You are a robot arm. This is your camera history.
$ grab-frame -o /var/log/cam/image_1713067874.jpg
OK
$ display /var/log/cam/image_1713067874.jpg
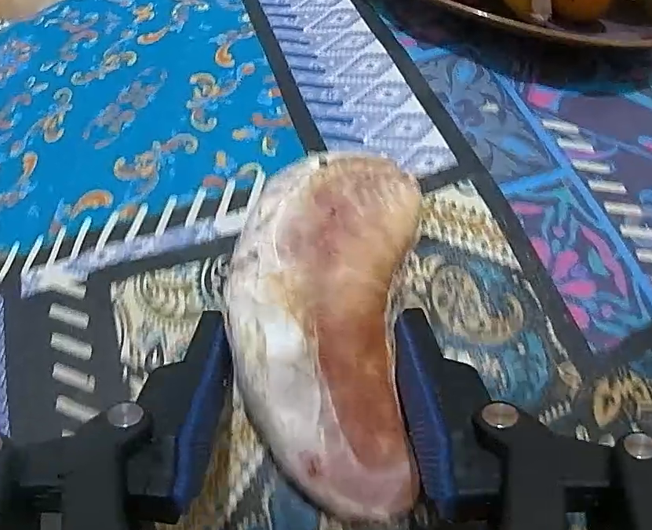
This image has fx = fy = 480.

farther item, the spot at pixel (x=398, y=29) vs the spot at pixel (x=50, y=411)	The spot at pixel (x=398, y=29).
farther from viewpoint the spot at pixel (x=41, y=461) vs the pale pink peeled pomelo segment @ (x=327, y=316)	The pale pink peeled pomelo segment @ (x=327, y=316).
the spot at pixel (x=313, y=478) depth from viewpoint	0.095 m.
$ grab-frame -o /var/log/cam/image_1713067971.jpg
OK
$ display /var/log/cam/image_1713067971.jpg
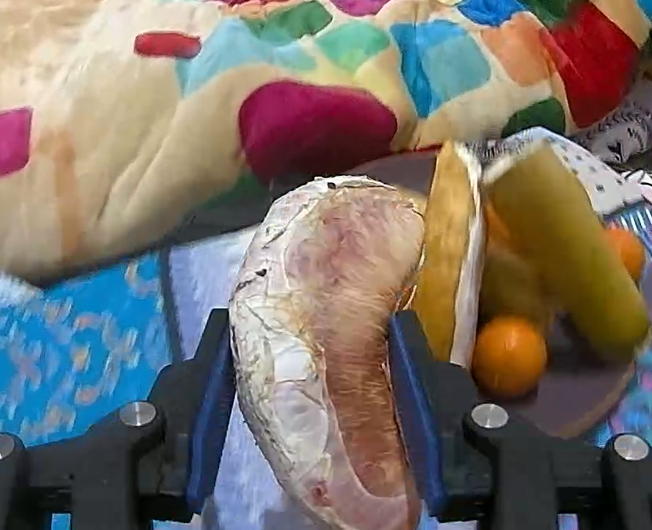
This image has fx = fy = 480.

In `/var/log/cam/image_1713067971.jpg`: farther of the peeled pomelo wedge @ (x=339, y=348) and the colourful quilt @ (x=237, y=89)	The colourful quilt.
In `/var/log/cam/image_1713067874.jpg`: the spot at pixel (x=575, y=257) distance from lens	0.136 m.
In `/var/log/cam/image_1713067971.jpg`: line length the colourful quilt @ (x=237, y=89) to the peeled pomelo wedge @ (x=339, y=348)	0.355 m.
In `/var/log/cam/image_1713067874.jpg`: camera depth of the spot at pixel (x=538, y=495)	0.061 m.
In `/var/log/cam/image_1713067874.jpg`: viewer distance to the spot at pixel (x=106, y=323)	0.131 m.
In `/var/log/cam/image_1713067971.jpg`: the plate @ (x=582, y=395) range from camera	0.190 m.
